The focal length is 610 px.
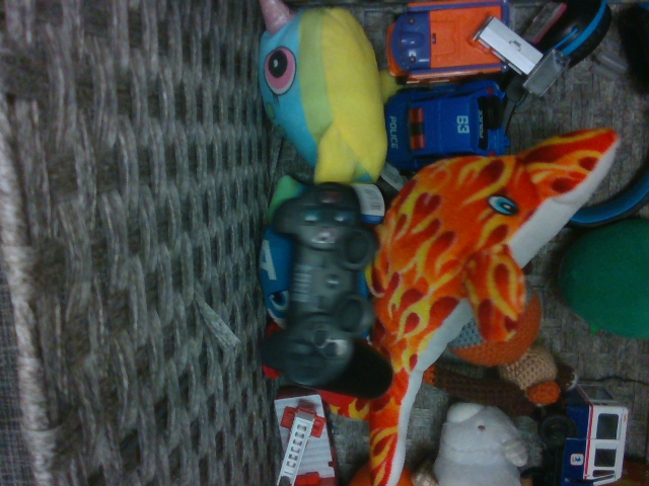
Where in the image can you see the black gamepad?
[323, 294]

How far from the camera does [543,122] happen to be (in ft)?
0.849

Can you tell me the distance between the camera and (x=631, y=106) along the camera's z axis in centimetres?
25.5

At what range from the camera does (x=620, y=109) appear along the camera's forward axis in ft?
0.838

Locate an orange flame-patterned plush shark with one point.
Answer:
(462,273)

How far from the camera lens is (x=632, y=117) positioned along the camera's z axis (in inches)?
10.08
